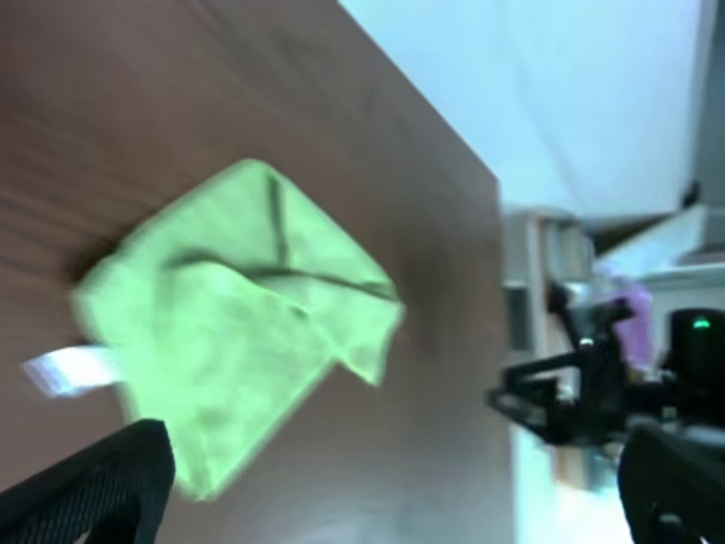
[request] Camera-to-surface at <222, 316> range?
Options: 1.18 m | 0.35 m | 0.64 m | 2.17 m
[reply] 0.35 m
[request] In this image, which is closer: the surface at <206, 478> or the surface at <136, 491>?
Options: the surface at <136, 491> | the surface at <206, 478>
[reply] the surface at <136, 491>
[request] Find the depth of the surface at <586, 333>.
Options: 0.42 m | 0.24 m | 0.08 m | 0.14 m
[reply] 0.42 m
